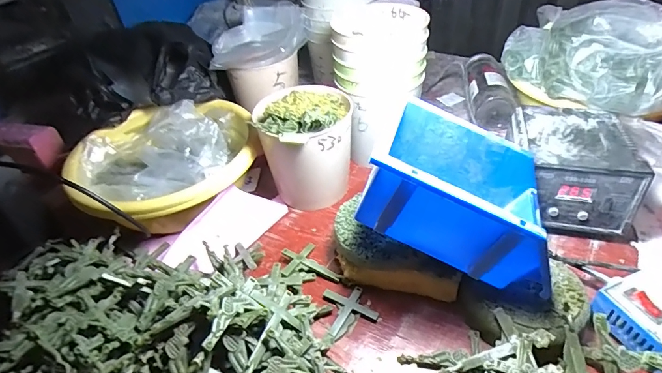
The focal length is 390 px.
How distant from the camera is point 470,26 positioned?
120.7 centimetres

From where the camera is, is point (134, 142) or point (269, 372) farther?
point (134, 142)

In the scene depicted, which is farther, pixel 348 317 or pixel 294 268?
pixel 294 268

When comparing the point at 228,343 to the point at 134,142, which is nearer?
the point at 228,343

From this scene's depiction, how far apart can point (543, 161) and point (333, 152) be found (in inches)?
8.45

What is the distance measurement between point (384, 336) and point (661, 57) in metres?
0.420

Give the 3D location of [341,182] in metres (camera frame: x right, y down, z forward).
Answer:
(0.012, -0.005, 0.480)

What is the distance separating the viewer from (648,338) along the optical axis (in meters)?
0.302

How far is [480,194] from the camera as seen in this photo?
0.406 m

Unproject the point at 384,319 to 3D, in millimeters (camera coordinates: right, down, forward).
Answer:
(51, 128, 373)

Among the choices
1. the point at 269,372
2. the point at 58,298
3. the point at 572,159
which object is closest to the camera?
the point at 269,372

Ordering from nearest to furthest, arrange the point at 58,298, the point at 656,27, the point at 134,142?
the point at 58,298 → the point at 656,27 → the point at 134,142

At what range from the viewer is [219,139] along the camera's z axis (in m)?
0.494

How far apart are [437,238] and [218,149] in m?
0.298

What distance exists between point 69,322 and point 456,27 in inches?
48.71

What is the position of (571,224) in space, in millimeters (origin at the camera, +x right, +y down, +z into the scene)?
(258, 41, 417)

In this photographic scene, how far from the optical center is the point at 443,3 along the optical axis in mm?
1169

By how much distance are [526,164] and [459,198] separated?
128mm

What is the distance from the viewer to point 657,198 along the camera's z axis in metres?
0.438

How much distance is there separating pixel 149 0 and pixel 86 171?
1.421 feet

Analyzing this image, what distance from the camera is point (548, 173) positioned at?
1.280ft

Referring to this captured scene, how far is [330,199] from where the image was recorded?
491mm

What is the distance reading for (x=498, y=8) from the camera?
44.27 inches
